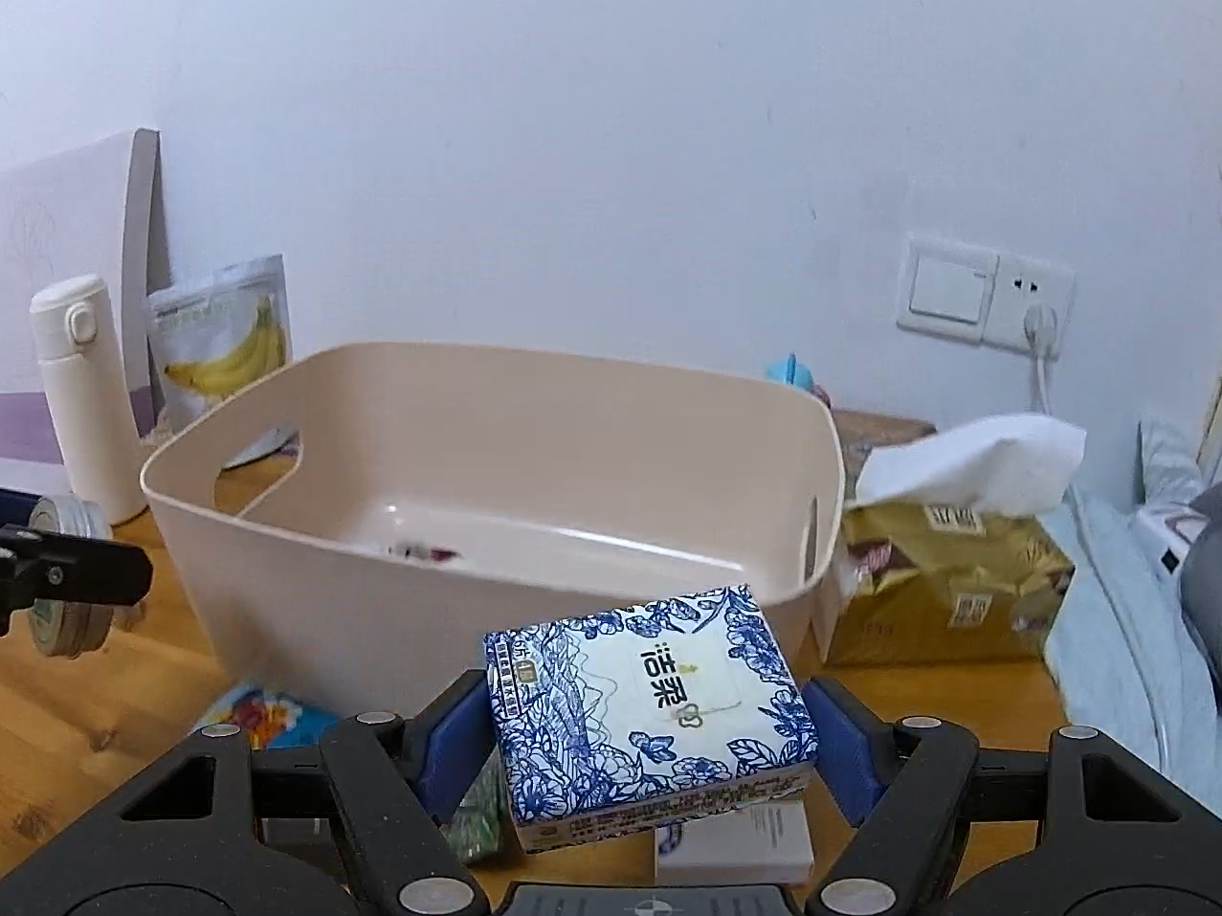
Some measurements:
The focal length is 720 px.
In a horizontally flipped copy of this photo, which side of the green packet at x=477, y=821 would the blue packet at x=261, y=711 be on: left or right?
right
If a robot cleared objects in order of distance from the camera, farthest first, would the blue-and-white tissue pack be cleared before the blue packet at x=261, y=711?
no
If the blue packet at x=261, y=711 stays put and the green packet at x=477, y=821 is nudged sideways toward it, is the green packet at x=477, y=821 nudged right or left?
left
